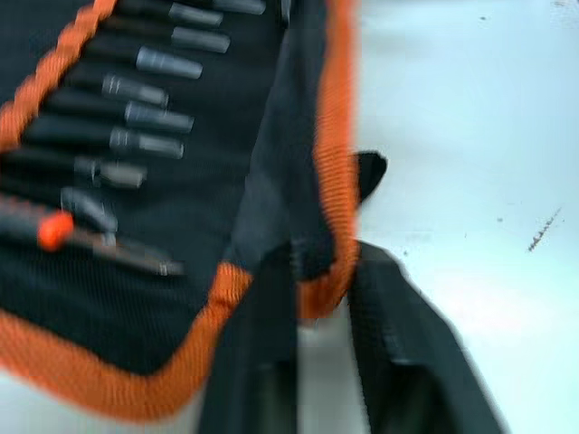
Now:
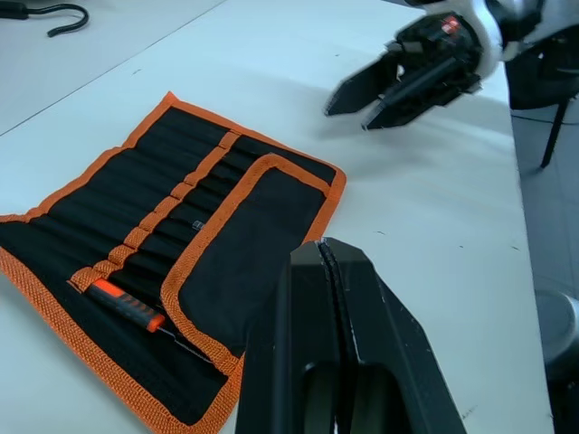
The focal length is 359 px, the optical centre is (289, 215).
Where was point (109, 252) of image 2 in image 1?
out of view
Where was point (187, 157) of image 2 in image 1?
out of view
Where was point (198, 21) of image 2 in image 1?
out of view
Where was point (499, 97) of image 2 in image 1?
out of view
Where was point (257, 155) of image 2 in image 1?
out of view
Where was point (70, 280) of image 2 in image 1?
out of view
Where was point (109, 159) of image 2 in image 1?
out of view
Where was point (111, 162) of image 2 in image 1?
out of view
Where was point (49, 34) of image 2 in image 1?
out of view
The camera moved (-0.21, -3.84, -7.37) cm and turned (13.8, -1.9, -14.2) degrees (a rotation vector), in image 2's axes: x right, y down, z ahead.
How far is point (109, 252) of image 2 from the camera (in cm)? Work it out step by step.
In image 1: out of view, so can't triangulate
Estimated depth ≈ 19.8 cm
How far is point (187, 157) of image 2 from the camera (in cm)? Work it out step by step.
In image 1: out of view, so can't triangulate
Estimated depth ≈ 25.6 cm
